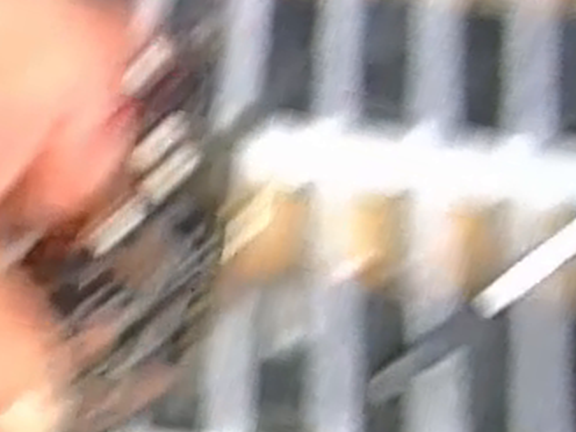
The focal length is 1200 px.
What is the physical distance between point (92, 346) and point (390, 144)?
0.13m

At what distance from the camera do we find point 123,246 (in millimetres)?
197

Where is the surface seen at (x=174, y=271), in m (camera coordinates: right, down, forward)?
(-0.018, 0.009, 0.192)

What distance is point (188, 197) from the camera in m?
0.19

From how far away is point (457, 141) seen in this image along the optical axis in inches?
12.24

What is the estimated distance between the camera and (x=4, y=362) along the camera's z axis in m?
0.19

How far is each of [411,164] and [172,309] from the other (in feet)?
0.42

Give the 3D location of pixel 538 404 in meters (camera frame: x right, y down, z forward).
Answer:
(0.059, 0.045, 0.302)

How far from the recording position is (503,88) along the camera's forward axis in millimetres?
318

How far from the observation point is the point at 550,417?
0.30 metres

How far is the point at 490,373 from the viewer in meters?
0.30

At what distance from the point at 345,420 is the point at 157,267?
0.354 feet

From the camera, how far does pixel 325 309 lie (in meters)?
0.29

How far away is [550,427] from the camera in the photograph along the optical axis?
11.87 inches

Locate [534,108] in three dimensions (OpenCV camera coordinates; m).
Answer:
(0.061, -0.028, 0.318)
